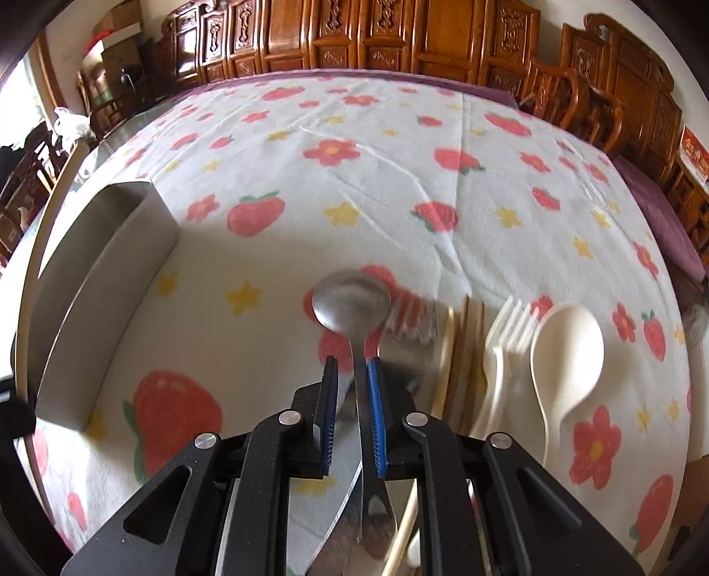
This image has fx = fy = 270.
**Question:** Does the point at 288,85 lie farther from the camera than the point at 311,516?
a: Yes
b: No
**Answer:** a

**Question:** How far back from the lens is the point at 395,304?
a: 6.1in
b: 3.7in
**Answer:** a

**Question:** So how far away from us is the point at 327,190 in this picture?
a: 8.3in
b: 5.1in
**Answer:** a

